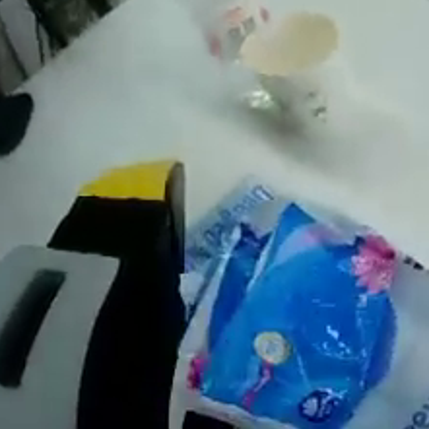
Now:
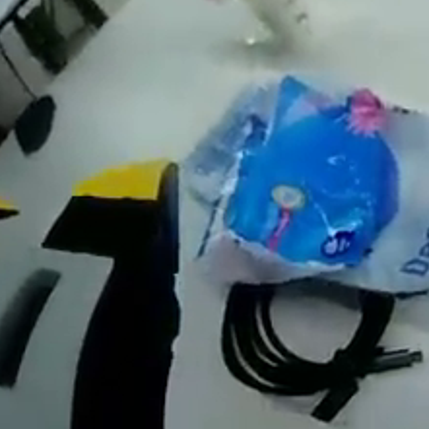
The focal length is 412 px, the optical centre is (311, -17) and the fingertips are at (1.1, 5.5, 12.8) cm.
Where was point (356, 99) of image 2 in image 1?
[365, 243]
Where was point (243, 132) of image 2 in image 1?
[231, 237]
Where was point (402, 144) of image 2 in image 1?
[408, 305]
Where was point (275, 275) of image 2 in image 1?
[246, 422]
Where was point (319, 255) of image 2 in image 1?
[297, 416]
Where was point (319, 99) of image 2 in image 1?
[323, 233]
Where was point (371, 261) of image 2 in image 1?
out of view
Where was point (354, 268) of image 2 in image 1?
out of view
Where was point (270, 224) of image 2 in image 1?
[249, 382]
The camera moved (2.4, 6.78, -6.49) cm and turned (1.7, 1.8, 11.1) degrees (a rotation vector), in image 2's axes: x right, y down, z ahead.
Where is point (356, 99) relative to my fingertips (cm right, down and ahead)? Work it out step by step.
Same point in image 1: (365, 243)
Lens distortion: too large to triangulate
Estimated depth ≈ 25.8 cm
Right of the camera ≈ 2.9 cm
Down from the camera ≈ 7.6 cm
From the fingertips = (right, down, depth) - fingertips = (2.9, 7.6, 25.8) - (1.1, 5.5, 12.8) = (1.8, 2.1, 13.0) cm
If I closed now, would that point be between the fingertips? no
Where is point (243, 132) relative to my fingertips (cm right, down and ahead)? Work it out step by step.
Same point in image 1: (231, 237)
Lens distortion: too large to triangulate
Estimated depth ≈ 28.8 cm
Right of the camera ≈ -5.1 cm
Down from the camera ≈ 11.1 cm
From the fingertips = (right, down, depth) - fingertips = (-5.1, 11.1, 28.8) - (1.1, 5.5, 12.8) = (-6.2, 5.6, 16.0) cm
If I closed now, would that point be between the fingertips? no
